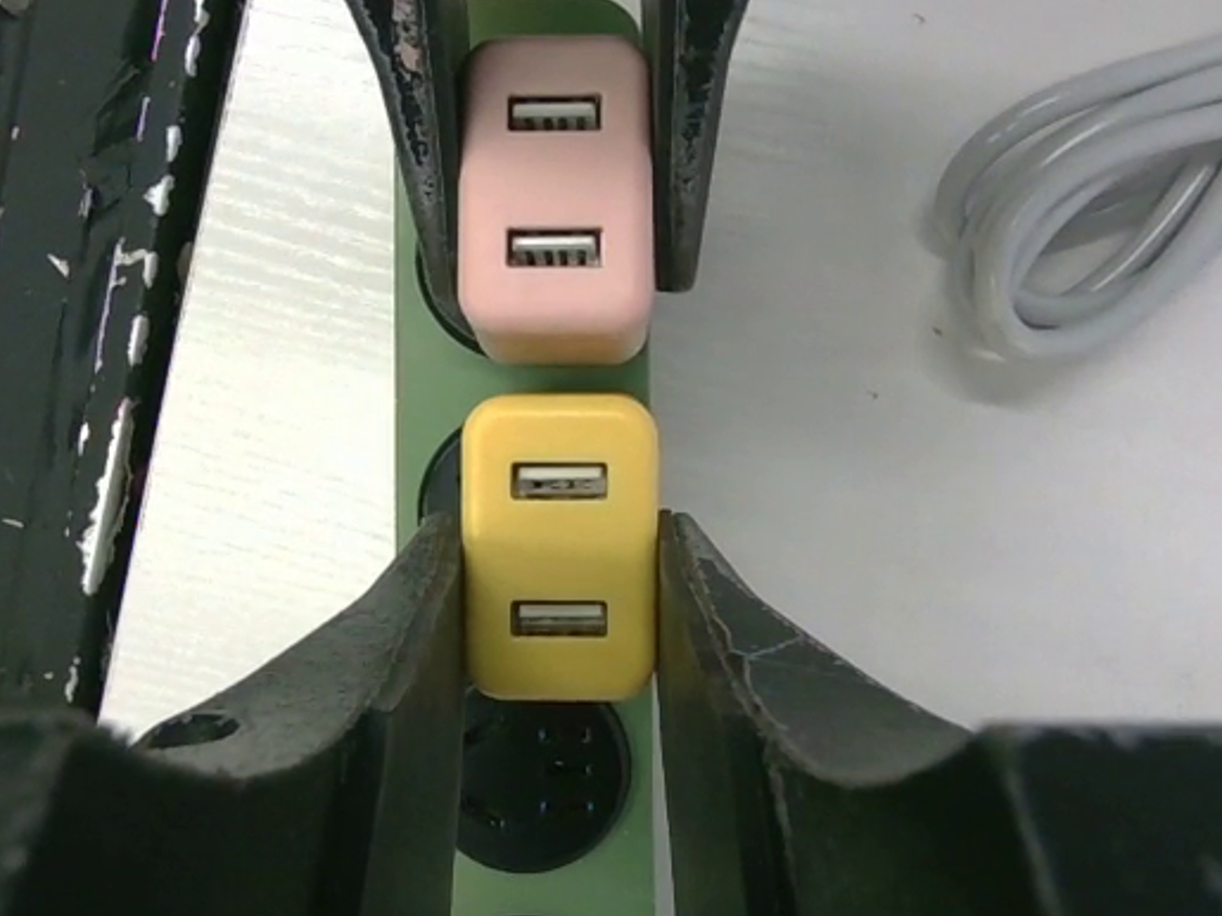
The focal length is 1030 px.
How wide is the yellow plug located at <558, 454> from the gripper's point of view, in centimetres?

The span of the yellow plug located at <558, 454> from edge to edge is 2.4 centimetres.

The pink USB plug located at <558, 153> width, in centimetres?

A gripper closing on the pink USB plug located at <558, 153> needs an opening of about 2.5 centimetres.

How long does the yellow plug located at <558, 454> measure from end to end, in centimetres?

The true length of the yellow plug located at <558, 454>, not its pixel size, is 3.9 centimetres.

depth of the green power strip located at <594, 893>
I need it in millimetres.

The estimated depth of the green power strip located at <594, 893> from the camera is 191 millimetres.

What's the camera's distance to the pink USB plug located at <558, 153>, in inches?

Seen from the camera, the pink USB plug located at <558, 153> lies at a depth of 5.3 inches.

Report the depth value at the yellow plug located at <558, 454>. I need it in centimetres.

The yellow plug located at <558, 454> has a depth from the camera of 12.9 centimetres.

